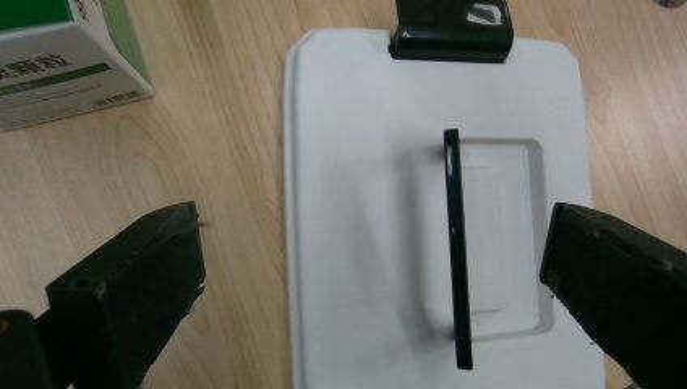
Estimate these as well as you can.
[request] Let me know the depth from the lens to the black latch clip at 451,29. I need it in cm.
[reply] 18.4cm.
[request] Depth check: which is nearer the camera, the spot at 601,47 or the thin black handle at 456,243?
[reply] The thin black handle at 456,243.
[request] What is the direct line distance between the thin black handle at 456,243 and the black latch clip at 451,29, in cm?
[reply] 11.3cm.
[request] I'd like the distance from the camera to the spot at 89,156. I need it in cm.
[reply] 18.4cm.
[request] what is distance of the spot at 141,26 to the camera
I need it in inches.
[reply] 7.6in.
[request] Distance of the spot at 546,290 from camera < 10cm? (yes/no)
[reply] No.
